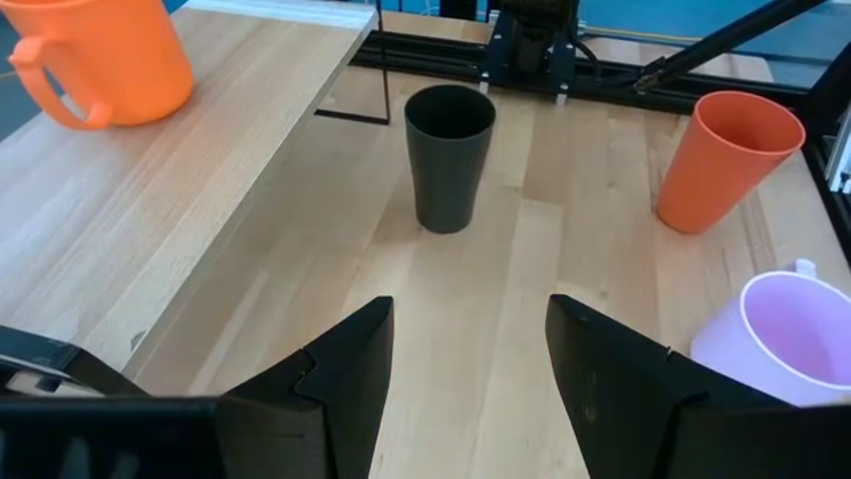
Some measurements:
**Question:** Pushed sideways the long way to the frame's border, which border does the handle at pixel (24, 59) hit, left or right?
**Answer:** Right

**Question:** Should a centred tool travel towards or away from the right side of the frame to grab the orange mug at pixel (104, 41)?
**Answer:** Away from

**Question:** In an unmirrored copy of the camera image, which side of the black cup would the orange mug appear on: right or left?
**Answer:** Left

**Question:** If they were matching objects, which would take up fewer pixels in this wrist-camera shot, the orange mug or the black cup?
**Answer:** The black cup

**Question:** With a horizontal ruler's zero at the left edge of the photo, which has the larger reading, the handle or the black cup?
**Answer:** The black cup

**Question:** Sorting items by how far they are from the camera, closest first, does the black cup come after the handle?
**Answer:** Yes

